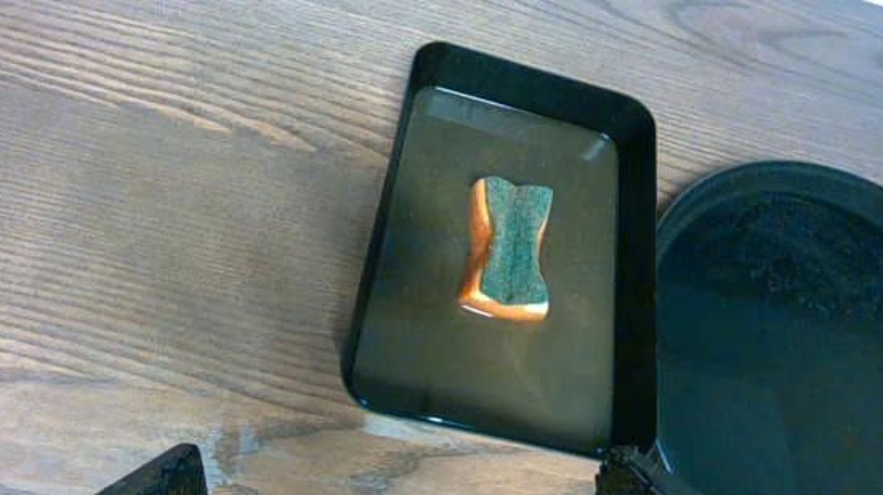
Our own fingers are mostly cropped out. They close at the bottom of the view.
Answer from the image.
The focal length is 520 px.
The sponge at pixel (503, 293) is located 0.239 m from the end effector's fingertips.
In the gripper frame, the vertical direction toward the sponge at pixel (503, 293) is down.
